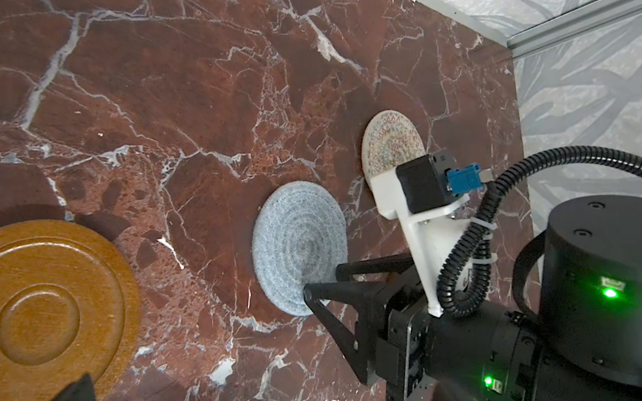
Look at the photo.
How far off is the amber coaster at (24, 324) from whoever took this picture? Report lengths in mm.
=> Around 186 millimeters.
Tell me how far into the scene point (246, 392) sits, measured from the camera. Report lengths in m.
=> About 0.283 meters.
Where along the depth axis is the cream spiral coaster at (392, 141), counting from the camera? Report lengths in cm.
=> Roughly 42.6 centimeters.
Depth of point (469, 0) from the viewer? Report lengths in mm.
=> I'd estimate 604 millimeters.
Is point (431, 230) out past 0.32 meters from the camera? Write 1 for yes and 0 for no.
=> 0
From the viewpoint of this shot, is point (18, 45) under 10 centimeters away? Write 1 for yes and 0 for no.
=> 0
